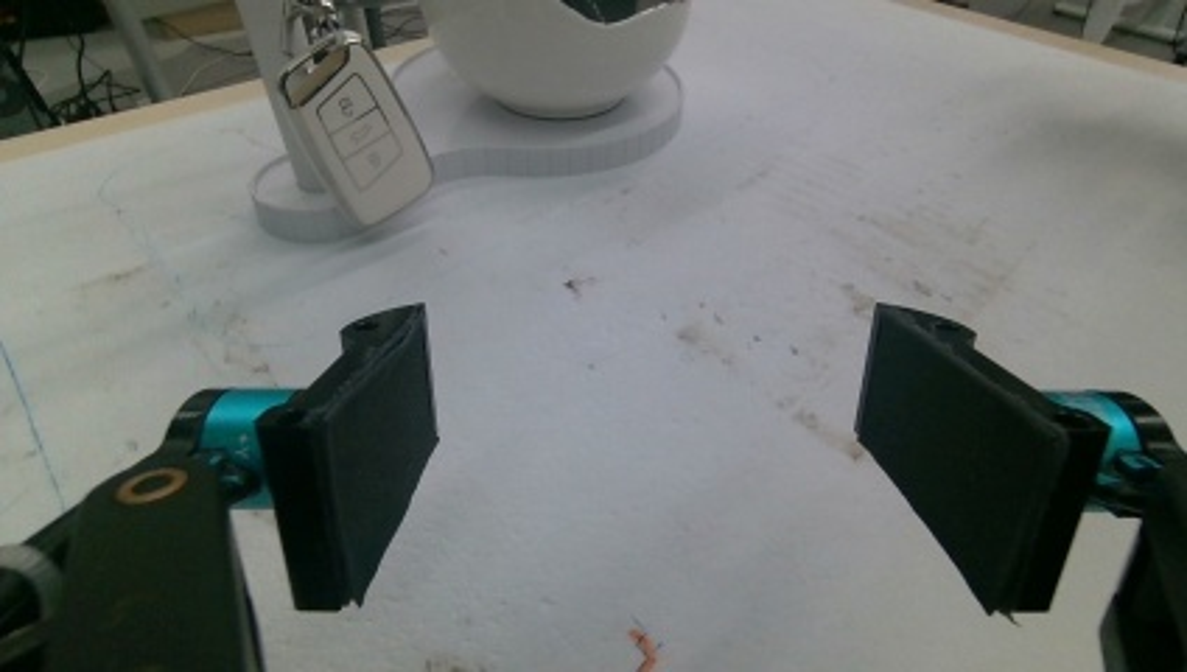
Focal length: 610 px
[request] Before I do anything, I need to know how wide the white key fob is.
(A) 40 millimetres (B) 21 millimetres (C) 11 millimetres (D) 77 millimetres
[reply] A
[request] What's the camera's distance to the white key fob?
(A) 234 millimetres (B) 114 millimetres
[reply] A
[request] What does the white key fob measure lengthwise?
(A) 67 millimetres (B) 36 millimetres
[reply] A
